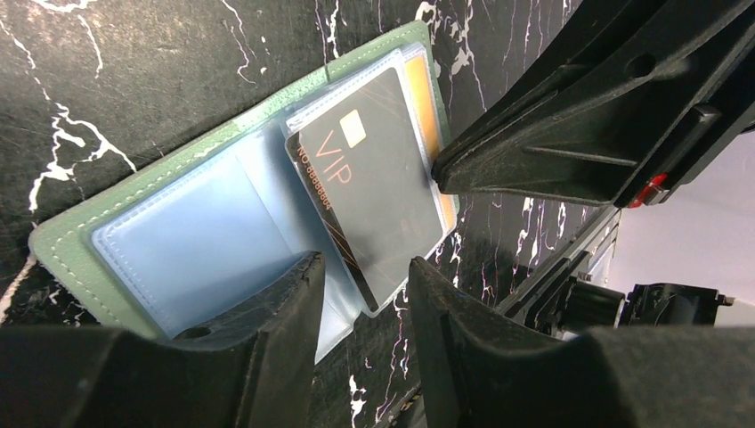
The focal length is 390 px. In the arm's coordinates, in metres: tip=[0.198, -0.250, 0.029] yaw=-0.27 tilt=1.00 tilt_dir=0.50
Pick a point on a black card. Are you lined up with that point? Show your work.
Black card: at (354, 153)
Going straight down, the gripper lands at: (359, 261)
Gap right in the picture ≈ -0.003 m
Gap up in the picture ≈ 0.042 m
Picture right, in the arm's axes = (cos(yaw), sin(yaw)) = (cos(-0.27), sin(-0.27)) = (0.964, -0.267)
Picture up, in the arm's axes = (-sin(yaw), cos(yaw)) = (0.267, 0.964)
Move = gap right × picture right + gap up × picture up = -0.003 × (0.964, -0.267) + 0.042 × (0.267, 0.964) = (0.008, 0.041) m
Target = tip + move = (0.198, -0.250) + (0.008, 0.041) = (0.206, -0.209) m
Length of the move = √(0.008² + 0.041²) = 0.042 m
Lined up (within 0.02 m)? 0.042 ≥ 0.02, so no
